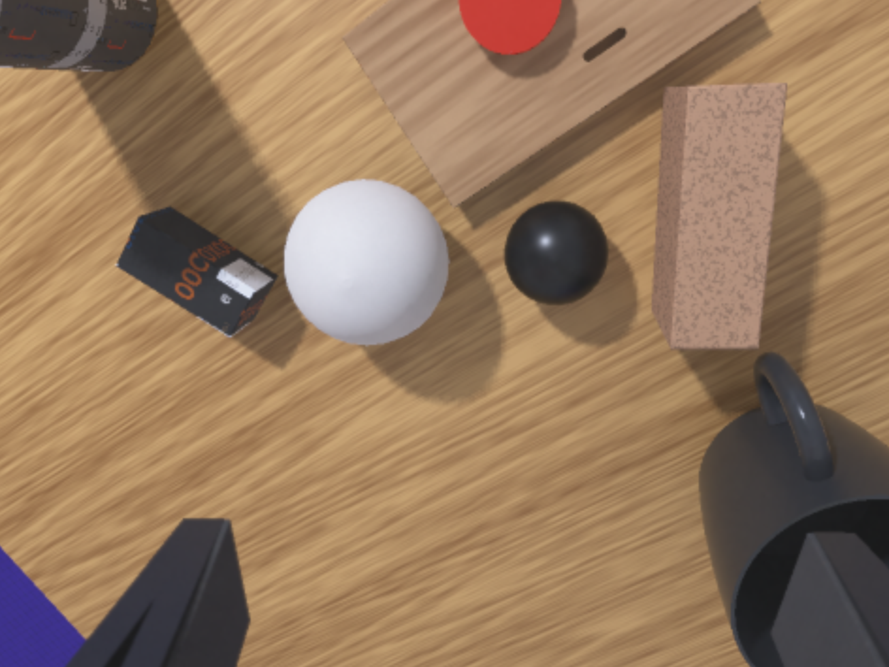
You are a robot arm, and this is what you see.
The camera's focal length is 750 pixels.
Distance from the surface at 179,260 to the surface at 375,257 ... 99mm
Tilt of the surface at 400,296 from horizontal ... 37 degrees
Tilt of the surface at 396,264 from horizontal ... 34 degrees
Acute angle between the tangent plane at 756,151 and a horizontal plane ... 0 degrees
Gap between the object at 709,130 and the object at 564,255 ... 21mm
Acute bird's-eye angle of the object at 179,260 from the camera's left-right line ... 32 degrees
